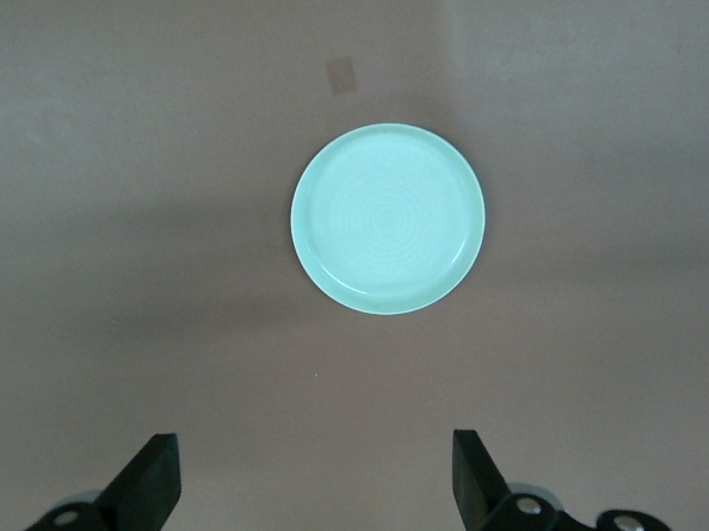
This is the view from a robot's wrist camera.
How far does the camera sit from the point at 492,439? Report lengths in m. roughly 0.530 m
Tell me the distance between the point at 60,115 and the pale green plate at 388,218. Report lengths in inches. roughly 12.8 in
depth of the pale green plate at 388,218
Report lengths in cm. roughly 45.4 cm
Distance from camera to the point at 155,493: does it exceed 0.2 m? no
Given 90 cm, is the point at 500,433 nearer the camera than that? yes
